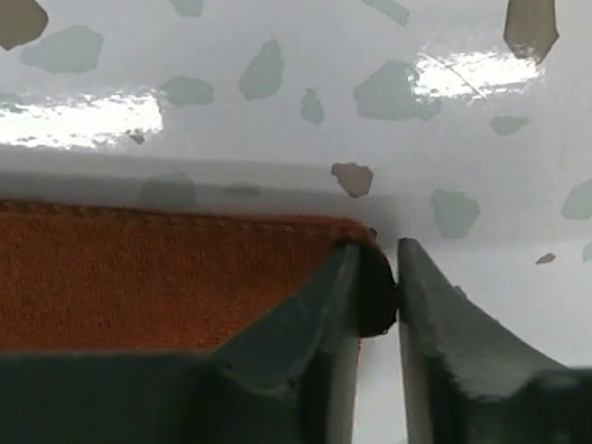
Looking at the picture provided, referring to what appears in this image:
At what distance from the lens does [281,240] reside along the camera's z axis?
0.501 feet

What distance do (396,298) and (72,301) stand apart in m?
0.080

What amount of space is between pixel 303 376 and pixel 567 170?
3.90 inches

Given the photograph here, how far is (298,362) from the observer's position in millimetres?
83

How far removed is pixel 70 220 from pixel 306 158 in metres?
0.057

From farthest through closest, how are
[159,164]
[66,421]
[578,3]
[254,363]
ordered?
[159,164] → [578,3] → [254,363] → [66,421]

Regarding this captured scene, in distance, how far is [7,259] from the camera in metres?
0.156

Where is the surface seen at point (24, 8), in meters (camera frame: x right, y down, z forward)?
(-0.055, -0.044, 0.130)

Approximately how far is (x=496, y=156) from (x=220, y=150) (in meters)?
0.066

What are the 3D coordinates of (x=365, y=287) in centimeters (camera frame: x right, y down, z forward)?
(1.7, 1.6, 15.2)

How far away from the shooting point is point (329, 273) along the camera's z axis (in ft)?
0.412

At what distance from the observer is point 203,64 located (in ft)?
0.441

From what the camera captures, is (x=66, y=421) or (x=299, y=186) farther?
(x=299, y=186)

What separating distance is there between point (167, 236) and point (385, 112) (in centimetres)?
6.0

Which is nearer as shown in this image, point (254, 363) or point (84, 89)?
point (254, 363)

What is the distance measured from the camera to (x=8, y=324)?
0.163 metres

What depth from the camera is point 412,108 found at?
13.8 centimetres

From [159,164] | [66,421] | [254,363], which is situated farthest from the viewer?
[159,164]

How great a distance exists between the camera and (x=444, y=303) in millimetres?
104

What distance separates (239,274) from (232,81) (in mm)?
48

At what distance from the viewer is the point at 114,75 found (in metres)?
0.137

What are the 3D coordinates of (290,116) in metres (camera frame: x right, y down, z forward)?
(-0.001, -0.024, 0.140)
